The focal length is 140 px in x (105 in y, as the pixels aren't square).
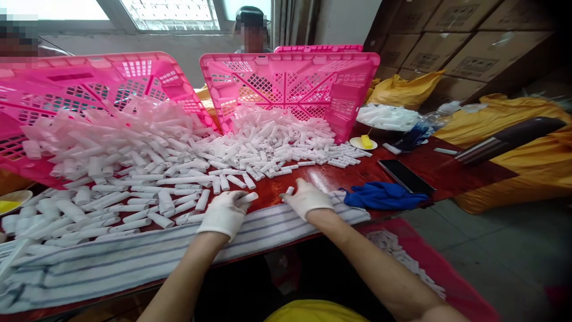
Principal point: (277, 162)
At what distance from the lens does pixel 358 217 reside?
1.068ft

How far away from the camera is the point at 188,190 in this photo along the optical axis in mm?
397

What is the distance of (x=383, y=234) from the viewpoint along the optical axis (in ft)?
2.921

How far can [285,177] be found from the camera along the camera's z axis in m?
0.451

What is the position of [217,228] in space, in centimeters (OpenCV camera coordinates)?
(-10.3, 15.1, 24.1)

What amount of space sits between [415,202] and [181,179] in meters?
0.652

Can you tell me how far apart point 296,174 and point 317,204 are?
0.181 metres

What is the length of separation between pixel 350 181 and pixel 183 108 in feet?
2.339

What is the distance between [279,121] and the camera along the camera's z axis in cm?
57.9

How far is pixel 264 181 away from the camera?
0.441 metres

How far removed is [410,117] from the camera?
57.1 cm

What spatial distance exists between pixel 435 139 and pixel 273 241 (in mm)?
872

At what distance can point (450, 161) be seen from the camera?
52.7 cm

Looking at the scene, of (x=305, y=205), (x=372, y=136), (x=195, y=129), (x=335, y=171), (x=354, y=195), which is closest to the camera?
(x=305, y=205)

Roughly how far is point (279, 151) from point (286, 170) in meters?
0.098

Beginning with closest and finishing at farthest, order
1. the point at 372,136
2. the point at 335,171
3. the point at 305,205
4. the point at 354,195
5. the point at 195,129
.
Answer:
1. the point at 305,205
2. the point at 354,195
3. the point at 335,171
4. the point at 195,129
5. the point at 372,136

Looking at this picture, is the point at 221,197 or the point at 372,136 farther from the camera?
the point at 372,136

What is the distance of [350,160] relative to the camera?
0.500m

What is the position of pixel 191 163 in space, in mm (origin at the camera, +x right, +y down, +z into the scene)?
(-276, 8, 453)

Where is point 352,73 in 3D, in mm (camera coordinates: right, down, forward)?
(250, -388, 464)

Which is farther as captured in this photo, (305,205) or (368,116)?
(368,116)

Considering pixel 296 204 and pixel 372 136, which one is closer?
pixel 296 204

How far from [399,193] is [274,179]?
35.2 cm
